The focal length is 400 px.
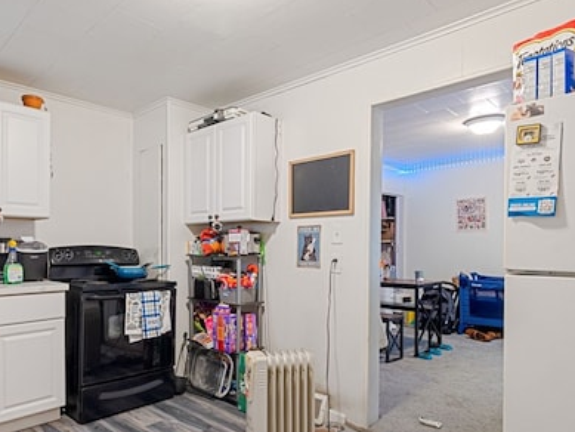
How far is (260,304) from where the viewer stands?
10.6ft

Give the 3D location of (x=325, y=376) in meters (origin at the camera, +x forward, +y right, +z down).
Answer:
(2.87, 0.25, 1.15)

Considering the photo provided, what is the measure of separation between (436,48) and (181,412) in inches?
113

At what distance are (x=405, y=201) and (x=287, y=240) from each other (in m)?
4.70

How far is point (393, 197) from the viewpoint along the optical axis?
23.8 feet

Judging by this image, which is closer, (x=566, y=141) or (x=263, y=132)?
(x=566, y=141)

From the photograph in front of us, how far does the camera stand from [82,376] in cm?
241

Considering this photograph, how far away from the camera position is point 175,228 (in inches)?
132

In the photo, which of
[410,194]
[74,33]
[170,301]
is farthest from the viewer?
[410,194]

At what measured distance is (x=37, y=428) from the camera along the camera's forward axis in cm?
226

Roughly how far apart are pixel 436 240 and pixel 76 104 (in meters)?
5.85

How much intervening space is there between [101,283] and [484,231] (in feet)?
18.9

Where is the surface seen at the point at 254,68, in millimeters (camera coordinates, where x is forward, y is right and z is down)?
(2964, -267, -1041)

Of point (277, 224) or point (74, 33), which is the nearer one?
point (74, 33)

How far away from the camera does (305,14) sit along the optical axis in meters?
2.30

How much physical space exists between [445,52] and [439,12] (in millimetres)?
251

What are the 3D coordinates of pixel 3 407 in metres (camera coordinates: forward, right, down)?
(2.08, -1.73, 1.17)

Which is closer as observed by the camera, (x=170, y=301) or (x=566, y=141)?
(x=566, y=141)

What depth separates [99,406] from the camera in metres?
2.45

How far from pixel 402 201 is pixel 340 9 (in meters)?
5.44

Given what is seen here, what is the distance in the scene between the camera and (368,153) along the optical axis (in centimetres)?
282

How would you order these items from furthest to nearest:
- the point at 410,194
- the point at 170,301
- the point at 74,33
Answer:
1. the point at 410,194
2. the point at 170,301
3. the point at 74,33

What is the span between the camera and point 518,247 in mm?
1432
